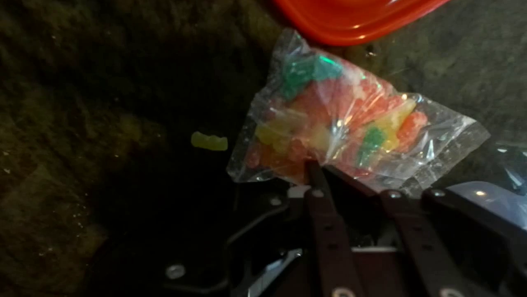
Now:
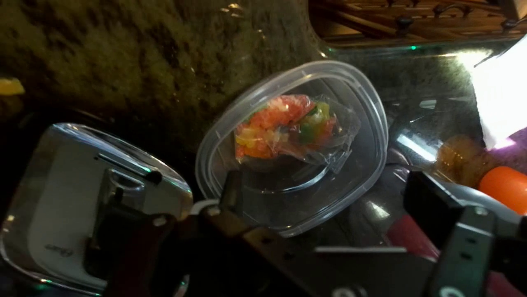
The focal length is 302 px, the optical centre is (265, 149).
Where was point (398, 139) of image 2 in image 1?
out of view
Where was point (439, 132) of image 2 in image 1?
out of view
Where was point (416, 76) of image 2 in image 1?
out of view
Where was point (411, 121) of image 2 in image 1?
out of view
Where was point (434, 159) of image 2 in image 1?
out of view
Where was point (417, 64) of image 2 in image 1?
out of view
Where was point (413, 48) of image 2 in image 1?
out of view
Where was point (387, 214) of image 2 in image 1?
out of view
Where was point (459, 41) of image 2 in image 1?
out of view
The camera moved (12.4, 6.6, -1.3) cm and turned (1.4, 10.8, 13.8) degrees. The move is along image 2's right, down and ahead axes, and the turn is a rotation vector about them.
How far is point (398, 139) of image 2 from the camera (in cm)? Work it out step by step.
Match in image 1: out of view, so can't triangulate
Depth ≈ 40.0 cm
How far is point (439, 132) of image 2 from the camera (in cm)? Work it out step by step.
Match in image 1: out of view, so can't triangulate
Depth ≈ 41.1 cm
